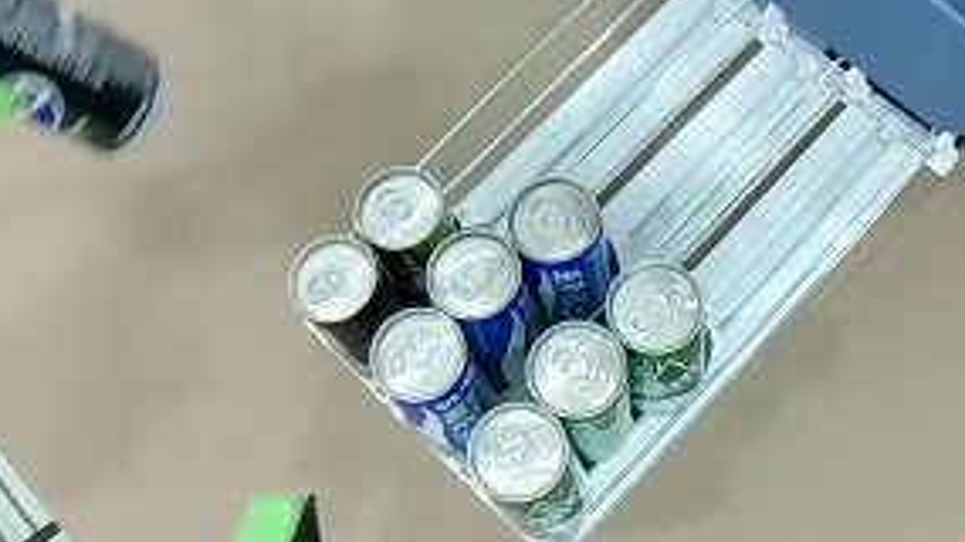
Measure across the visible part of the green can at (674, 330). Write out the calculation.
Real span ≈ 4.4 cm
Endpoints: (623, 346), (704, 322)
Span in the image = √((704 − 623)² + (346 − 322)²) = 84 px
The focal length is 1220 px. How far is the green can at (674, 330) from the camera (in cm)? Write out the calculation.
Depth = focal length × real span ÷ span in the image = 1220 × 4.4 ÷ 84 = 63.9 cm
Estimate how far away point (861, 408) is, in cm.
74.5
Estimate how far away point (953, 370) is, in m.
0.751
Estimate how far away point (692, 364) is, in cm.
67.8
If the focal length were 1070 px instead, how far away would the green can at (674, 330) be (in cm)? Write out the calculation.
Depth = focal length × real span ÷ span in the image = 1070 × 4.4 ÷ 84 = 56.0 cm
